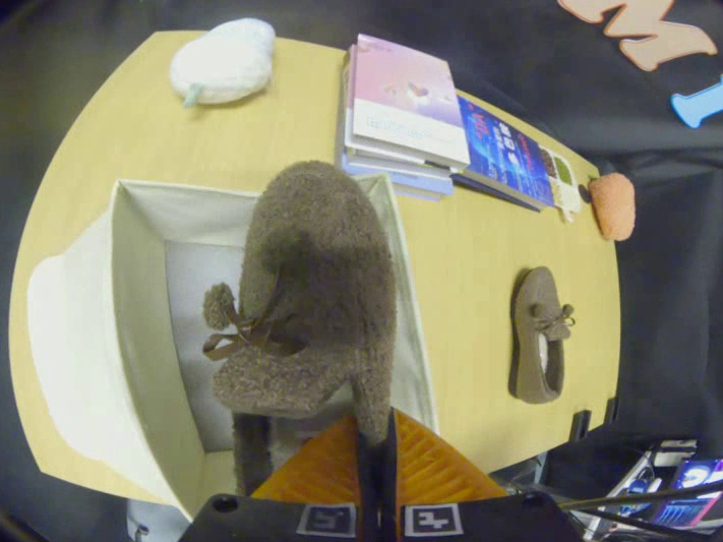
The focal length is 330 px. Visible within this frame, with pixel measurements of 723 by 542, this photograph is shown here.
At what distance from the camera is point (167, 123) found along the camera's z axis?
13.97 inches

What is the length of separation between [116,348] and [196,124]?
1.182ft

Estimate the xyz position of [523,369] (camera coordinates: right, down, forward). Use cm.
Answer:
(23.7, 16.5, 42.9)

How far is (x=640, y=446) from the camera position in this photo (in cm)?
81.2

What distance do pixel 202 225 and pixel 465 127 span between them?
39.6 centimetres

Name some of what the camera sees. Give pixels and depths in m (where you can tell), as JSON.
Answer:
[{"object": "fuzzy brown shoe", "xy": [319, 288]}, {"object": "open fabric box", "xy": [131, 338], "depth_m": 0.181}]

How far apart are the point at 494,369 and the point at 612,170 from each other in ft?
3.248

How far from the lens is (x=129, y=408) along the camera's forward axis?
15.1 centimetres

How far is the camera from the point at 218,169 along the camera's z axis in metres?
0.370

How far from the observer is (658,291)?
87.1 cm

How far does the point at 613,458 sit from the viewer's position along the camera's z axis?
0.912 meters

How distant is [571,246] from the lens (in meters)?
0.607

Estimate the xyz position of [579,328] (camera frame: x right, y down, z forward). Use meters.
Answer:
(0.440, 0.130, 0.564)

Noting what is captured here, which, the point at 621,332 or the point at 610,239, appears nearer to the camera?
the point at 610,239

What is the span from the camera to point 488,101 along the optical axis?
723mm

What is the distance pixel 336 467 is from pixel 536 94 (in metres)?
0.935

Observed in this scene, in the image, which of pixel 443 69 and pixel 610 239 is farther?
pixel 610 239

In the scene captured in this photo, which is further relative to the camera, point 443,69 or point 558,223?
point 558,223
